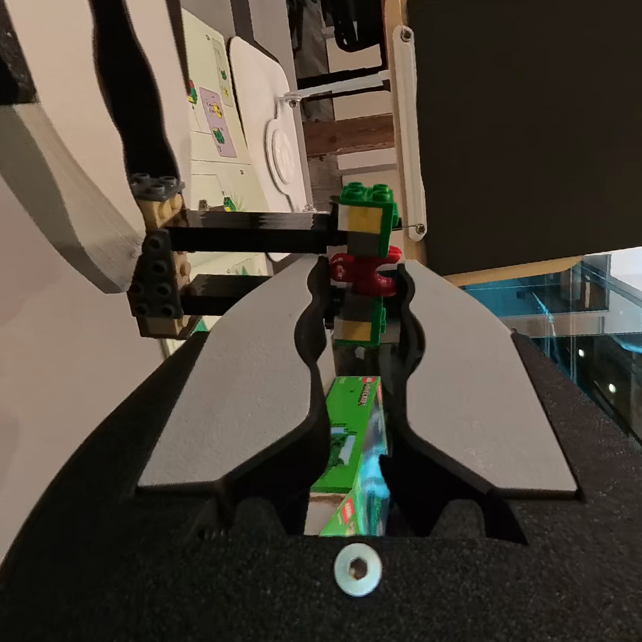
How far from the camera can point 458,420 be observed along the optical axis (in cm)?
7.2

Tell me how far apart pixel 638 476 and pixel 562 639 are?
31 mm

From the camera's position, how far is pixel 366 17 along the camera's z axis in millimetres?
1454

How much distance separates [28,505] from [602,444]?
0.732 feet

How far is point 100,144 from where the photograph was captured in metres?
0.100

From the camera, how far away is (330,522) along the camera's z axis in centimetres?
40.5

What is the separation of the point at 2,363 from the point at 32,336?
0.016 metres

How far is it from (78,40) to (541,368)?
0.125 metres

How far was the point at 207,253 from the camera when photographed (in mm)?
324

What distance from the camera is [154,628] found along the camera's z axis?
50mm

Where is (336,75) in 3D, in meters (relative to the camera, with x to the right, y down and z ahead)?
(0.092, -1.171, 1.811)

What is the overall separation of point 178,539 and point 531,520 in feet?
0.165

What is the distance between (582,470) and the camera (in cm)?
6.3

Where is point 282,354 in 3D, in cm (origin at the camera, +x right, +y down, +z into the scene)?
(-0.7, 0.7, 8.9)

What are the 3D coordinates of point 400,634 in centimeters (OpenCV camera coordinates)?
(0.9, 3.4, 4.6)

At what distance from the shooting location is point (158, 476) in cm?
6.9

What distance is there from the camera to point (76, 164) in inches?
3.70
